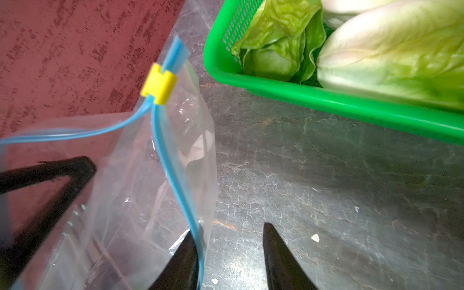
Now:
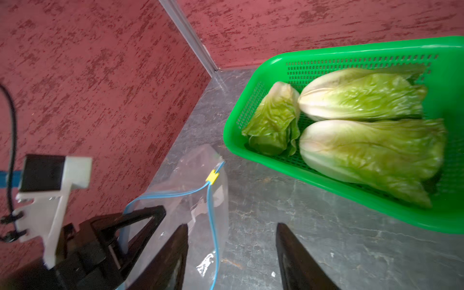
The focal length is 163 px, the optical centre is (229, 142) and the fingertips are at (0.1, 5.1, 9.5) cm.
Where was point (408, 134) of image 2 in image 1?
out of view
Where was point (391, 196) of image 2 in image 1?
out of view
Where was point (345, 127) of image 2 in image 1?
[413, 9]
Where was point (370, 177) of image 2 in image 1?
[457, 86]
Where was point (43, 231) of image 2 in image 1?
out of view
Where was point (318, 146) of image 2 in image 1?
[355, 55]
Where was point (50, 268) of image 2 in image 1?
out of view
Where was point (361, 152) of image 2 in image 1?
[453, 43]
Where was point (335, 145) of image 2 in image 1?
[392, 45]
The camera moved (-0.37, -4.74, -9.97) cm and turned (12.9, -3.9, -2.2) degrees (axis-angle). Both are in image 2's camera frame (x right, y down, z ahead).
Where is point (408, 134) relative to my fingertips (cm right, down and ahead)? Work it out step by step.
Same point in image 1: out of view, so can't triangulate
Depth ≈ 19.1 cm
Right of the camera ≈ 21.1 cm
Down from the camera ≈ -0.8 cm
Offset = (right, down, depth) - fingertips = (21.1, -0.8, 19.1) - (0.1, 5.1, 9.5) = (21.0, -5.9, 9.6) cm
Between the fingers? no
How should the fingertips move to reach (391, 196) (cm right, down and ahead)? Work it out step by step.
Same point in image 1: out of view, so can't triangulate
Depth ≈ 20.9 cm
Right of the camera ≈ 21.0 cm
Down from the camera ≈ 6.6 cm
Offset = (right, down, depth) - fingertips = (21.0, 6.6, 20.9) - (0.1, 5.1, 9.5) = (20.9, 1.5, 11.4) cm
Between the fingers? no
